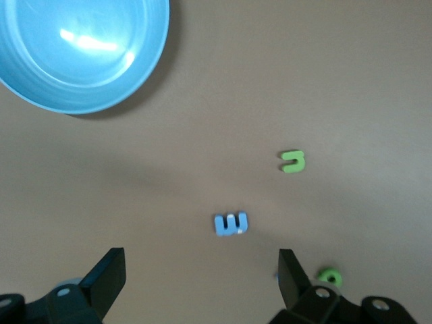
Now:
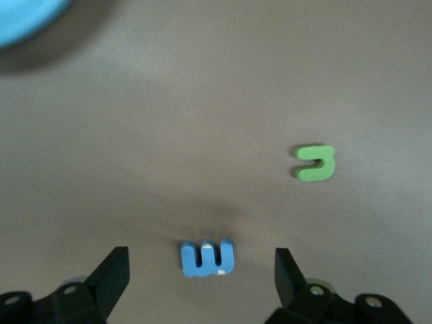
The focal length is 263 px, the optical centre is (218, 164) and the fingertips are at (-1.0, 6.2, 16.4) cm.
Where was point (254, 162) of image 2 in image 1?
[256, 163]
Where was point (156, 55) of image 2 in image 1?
[193, 101]
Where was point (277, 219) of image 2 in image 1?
[272, 197]
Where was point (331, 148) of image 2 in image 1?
[301, 152]
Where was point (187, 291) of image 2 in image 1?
[219, 245]
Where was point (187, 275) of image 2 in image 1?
[219, 235]
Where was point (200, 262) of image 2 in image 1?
[226, 226]
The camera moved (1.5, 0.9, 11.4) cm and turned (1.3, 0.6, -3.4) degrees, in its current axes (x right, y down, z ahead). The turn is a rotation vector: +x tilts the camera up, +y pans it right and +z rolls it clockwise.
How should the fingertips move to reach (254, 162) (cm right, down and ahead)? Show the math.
Match in image 1: (256, 163)
Lens distortion: small
Corrected for the turn = (256, 163) rotated by (-1.3, -0.6, 3.4) degrees = (253, 171)
Parallax in y = 171 - 162 = 9 px, too small to triangulate
Depth: about 17.9 cm
Right of the camera = (x - centre x) * depth / focal length = (254 - 218) * 17.9 / 263 = 2.5 cm
Down from the camera = (y - centre y) * depth / focal length = (162 - 164) * 17.9 / 263 = -0.1 cm
From the fingertips = (right, down, depth) - fingertips = (2.5, -0.1, 17.9) - (-1.0, 6.2, 16.4) = (3.5, -6.3, 1.5) cm
Would the fingertips close on that exact spot? no
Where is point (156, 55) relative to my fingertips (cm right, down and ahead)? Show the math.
Match in image 1: (193, 101)
Lens distortion: small
Corrected for the turn = (193, 101) rotated by (-1.3, -0.6, 3.4) degrees = (194, 106)
Parallax in y = 106 - 55 = 51 px
Pixels from centre = 106 - 164 = -58 px
Depth = (focal length * move down - pixels from centre * move ahead) / parallax = (263 * 0.9 - (-58) * 11.4) / 51 = (236.7 - (-661.2)) / 51 = 897.9 / 51 = 17.6 cm
Right of the camera = (x - centre x) * depth / focal length = (156 - 218) * 17.6 / 263 = -4.1 cm
Down from the camera = (y - centre y) * depth / focal length = (55 - 164) * 17.6 / 263 = -7.3 cm
From the fingertips = (right, down, depth) - fingertips = (-4.1, -7.3, 17.6) - (-1.0, 6.2, 16.4) = (-3.1, -13.5, 1.2) cm
Would the fingertips close on that exact spot? no
